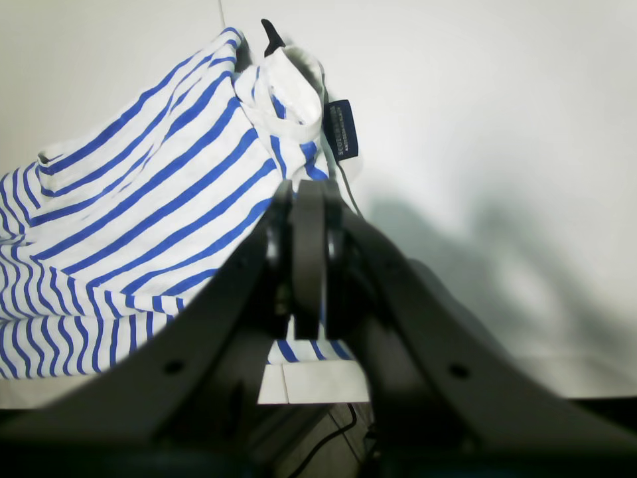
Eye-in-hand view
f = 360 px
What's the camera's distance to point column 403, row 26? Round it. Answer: 0.19 meters
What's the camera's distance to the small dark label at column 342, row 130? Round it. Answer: 0.20 meters
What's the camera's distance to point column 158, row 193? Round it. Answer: 0.25 meters
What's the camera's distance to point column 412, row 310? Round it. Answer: 0.07 meters
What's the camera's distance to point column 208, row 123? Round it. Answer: 0.23 meters
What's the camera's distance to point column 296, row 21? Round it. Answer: 0.21 meters
